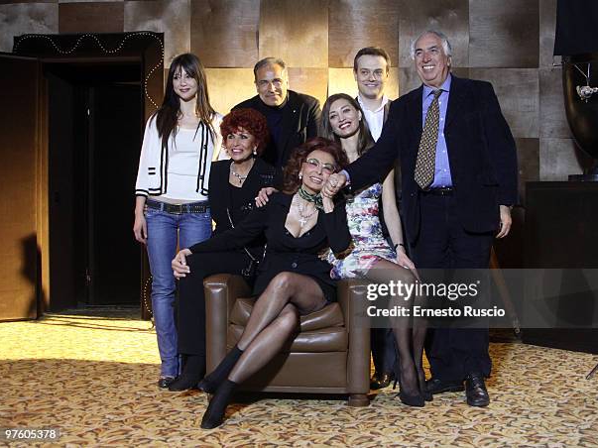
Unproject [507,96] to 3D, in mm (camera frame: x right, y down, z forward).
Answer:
(1569, -960, 5962)

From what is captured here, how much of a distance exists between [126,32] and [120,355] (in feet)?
8.85

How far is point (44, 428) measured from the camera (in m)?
3.23

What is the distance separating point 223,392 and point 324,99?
126 inches

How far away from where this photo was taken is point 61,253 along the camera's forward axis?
22.2 feet

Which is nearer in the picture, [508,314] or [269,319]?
[269,319]

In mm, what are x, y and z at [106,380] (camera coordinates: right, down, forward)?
(-1003, 815, 4131)

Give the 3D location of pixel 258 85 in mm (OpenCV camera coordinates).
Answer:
(-232, -791, 4524)

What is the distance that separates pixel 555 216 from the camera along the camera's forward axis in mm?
5149

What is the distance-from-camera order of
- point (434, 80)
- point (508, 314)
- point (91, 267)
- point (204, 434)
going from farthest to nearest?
1. point (91, 267)
2. point (508, 314)
3. point (434, 80)
4. point (204, 434)

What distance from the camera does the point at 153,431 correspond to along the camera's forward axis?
322cm

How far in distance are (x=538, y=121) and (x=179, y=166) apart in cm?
316

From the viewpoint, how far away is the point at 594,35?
4.96 meters

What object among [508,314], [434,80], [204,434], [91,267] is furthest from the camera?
[91,267]

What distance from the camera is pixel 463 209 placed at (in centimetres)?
365

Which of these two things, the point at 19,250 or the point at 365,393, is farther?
the point at 19,250

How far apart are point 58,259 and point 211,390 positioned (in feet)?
12.2

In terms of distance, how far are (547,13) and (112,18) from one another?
3356 millimetres

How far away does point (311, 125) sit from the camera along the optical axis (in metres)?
4.54

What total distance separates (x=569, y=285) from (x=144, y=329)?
3023 mm

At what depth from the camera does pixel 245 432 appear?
3196 millimetres

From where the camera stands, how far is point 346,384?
142 inches

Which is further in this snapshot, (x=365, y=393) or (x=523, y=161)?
(x=523, y=161)
